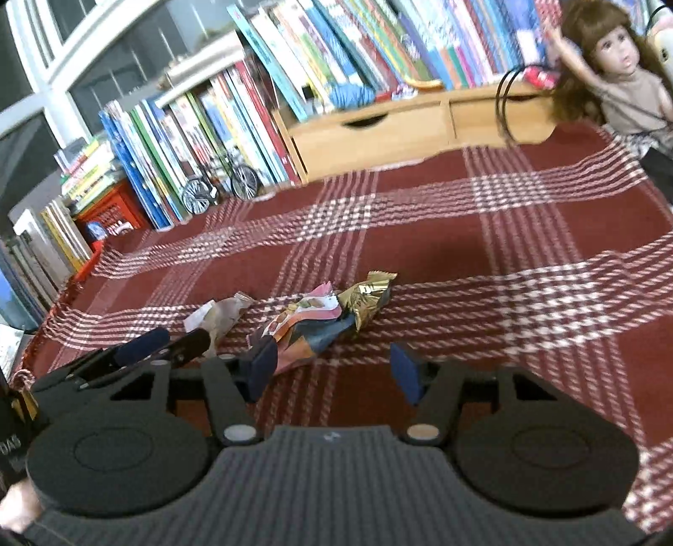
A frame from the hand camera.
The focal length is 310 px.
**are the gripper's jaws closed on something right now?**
No, the jaws are open with nothing held between them.

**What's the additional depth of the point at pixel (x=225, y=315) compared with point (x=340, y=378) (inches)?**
2.7

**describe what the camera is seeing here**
A black gripper faces crumpled wrappers on a dark red and white checked cloth, with rows of books, a small model bicycle and a doll behind.

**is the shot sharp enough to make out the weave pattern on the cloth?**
Yes, the white pattern on the cloth is clear, though the image is a bit soft overall.

